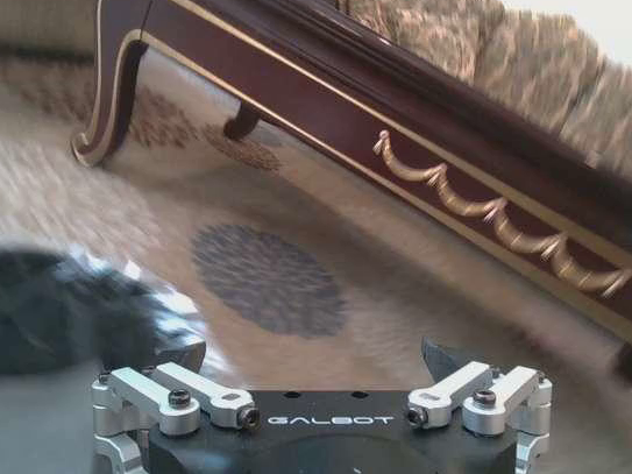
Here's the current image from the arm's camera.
The z-distance from the camera to point x=105, y=211 is 34.3 in.
In the real scene, point x=616, y=72 and point x=170, y=78 are separated by 78.9 in, point to point.
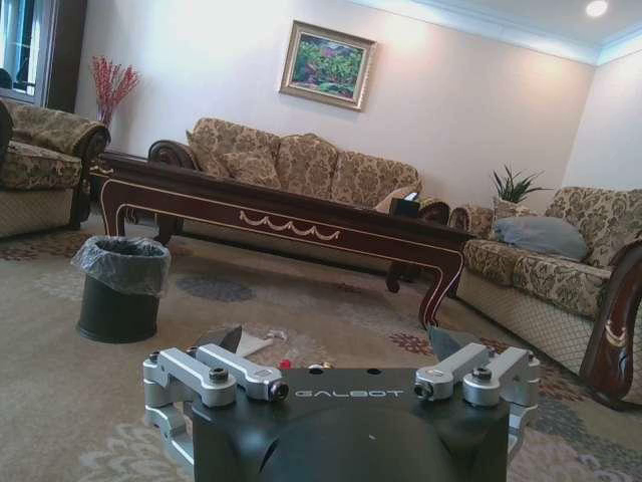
The z-distance from the camera to point x=539, y=51 is 148.5 in.
In the real scene, point x=56, y=153 and point x=426, y=257 are separated by 76.0 in, point to point.
